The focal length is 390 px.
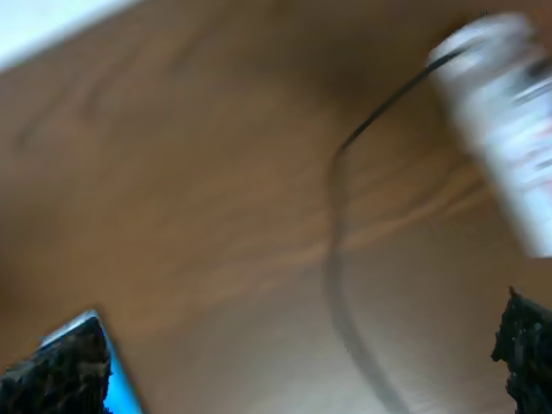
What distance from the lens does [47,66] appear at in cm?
45.0

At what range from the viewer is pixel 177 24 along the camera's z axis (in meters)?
0.422

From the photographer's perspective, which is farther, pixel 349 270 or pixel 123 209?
pixel 123 209

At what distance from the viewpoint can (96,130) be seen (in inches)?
16.77

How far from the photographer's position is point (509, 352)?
0.082 m

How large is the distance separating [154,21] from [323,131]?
229 millimetres

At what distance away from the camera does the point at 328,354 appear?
34.6 centimetres

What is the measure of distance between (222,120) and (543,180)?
0.292m

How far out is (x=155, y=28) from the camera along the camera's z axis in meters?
0.427

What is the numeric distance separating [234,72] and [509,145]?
0.870ft

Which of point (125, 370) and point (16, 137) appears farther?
point (16, 137)

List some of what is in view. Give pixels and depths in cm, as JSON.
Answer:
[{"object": "socket", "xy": [528, 135], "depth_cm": 30.8}]

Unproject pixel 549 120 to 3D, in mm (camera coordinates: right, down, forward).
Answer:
(224, -71, 308)

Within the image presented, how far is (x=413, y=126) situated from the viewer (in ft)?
1.166

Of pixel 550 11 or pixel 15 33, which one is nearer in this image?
pixel 550 11

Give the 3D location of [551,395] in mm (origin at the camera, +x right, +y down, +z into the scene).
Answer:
(50, 34, 69)

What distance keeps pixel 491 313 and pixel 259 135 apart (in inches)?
10.38

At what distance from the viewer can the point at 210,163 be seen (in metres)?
0.393
